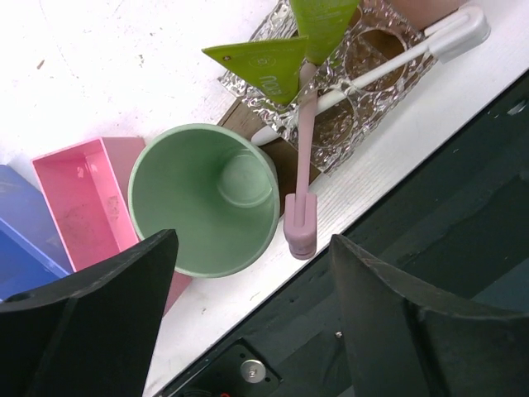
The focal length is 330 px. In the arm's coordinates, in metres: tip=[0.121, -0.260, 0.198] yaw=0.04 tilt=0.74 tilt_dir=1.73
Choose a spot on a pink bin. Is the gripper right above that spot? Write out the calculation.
Pink bin: pixel (83, 178)
Going straight down, the gripper lands at: (264, 219)
Gap right in the picture ~ -0.205 m
Gap up in the picture ~ 0.012 m
Picture right, in the arm's axes = (cos(yaw), sin(yaw)) = (cos(0.04), sin(0.04)) = (0.999, 0.040)
Picture up, in the arm's axes = (-sin(yaw), cos(yaw)) = (-0.040, 0.999)
Move = gap right * picture right + gap up * picture up = -0.205 * (0.999, 0.040) + 0.012 * (-0.040, 0.999) = (-0.205, 0.004) m
New position = tip + move = (0.121, -0.260) + (-0.205, 0.004) = (-0.084, -0.256) m
Distance to move = sqrt((-0.205)**2 + 0.004**2) = 0.205 m
Lined up (within 0.02 m)? 0.205 >= 0.02, so no
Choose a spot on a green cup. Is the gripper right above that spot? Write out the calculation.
Green cup: pixel (202, 182)
Going straight down, the gripper lands at: (264, 219)
Gap right in the picture ~ -0.063 m
Gap up in the picture ~ 0.014 m
Picture right, in the arm's axes = (cos(yaw), sin(yaw)) = (cos(0.04), sin(0.04)) = (0.999, 0.040)
Picture up, in the arm's axes = (-sin(yaw), cos(yaw)) = (-0.040, 0.999)
Move = gap right * picture right + gap up * picture up = -0.063 * (0.999, 0.040) + 0.014 * (-0.040, 0.999) = (-0.063, 0.011) m
New position = tip + move = (0.121, -0.260) + (-0.063, 0.011) = (0.058, -0.249) m
Distance to move = sqrt((-0.063)**2 + 0.011**2) = 0.064 m
Lined up (within 0.02 m)? 0.064 >= 0.02, so no
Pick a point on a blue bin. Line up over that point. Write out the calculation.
Blue bin: pixel (34, 258)
Going straight down, the gripper lands at: (264, 219)
Gap right in the picture ~ -0.285 m
Gap up in the picture ~ -0.083 m
Picture right, in the arm's axes = (cos(yaw), sin(yaw)) = (cos(0.04), sin(0.04)) = (0.999, 0.040)
Picture up, in the arm's axes = (-sin(yaw), cos(yaw)) = (-0.040, 0.999)
Move = gap right * picture right + gap up * picture up = -0.285 * (0.999, 0.040) + (-0.083) * (-0.040, 0.999) = (-0.281, -0.094) m
New position = tip + move = (0.121, -0.260) + (-0.281, -0.094) = (-0.160, -0.354) m
Distance to move = sqrt((-0.281)**2 + (-0.094)**2) = 0.296 m
Lined up to begin with (within 0.02 m)? 0.296 >= 0.02, so no
